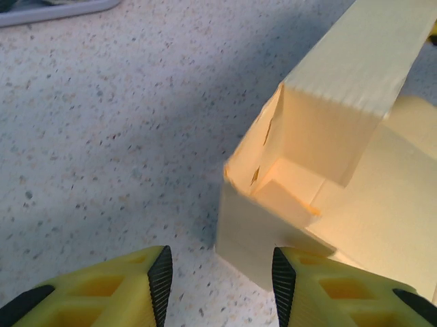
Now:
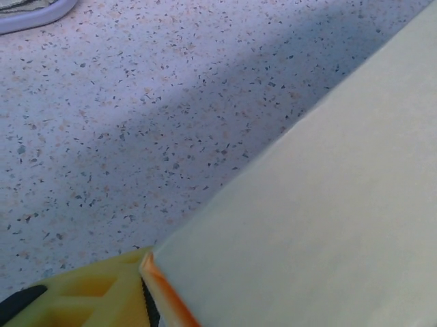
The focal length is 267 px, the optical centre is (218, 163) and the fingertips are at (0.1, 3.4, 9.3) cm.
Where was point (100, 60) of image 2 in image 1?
[146, 36]
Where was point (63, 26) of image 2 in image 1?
[113, 13]
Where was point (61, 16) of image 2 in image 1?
[114, 5]
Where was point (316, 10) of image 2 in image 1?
[290, 9]
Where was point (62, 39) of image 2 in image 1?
[115, 21]
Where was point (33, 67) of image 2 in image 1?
[97, 39]
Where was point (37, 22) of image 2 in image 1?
[98, 8]
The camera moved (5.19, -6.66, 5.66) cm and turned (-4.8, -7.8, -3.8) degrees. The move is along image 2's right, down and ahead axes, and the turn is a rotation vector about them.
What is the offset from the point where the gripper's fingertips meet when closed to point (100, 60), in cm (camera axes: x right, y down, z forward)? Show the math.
In image 1: (146, 36)
Lens distortion: small
Corrected for the turn = (146, 36) rotated by (4.8, 7.8, 3.8) degrees = (191, 8)
Disparity in x = 191 - 100 = 91 px
Pixels from centre = 191 - 218 = -27 px
Depth = (focal length * move right - pixels from centre * move ahead) / disparity = (267 * 5.19 - (-27) * 5.66) / 91 = (1385.73 - (-152.82)) / 91 = 1538.55 / 91 = 16.9 cm
Right of the camera ~ -7.6 cm
Down from the camera ~ -6.6 cm
From the fingertips = (right, down, depth) - fingertips = (-7.6, -6.6, 16.9) - (0.1, 3.4, 9.3) = (-7.7, -10.0, 7.6) cm
Between the fingers? no
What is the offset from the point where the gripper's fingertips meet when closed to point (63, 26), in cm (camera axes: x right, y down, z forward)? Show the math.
In image 1: (113, 13)
Lens distortion: small
Corrected for the turn = (113, 13) rotated by (4.8, 7.8, 3.8) degrees = (160, -17)
Disparity in x = 160 - 63 = 97 px
Pixels from centre = 160 - 218 = -58 px
Depth = (focal length * move right - pixels from centre * move ahead) / disparity = (267 * 5.19 - (-58) * 5.66) / 97 = (1385.73 - (-328.28)) / 97 = 1714.01 / 97 = 17.7 cm
Right of the camera ~ -10.5 cm
Down from the camera ~ -9.2 cm
From the fingertips = (right, down, depth) - fingertips = (-10.5, -9.2, 17.7) - (0.1, 3.4, 9.3) = (-10.6, -12.6, 8.4) cm
Between the fingers? no
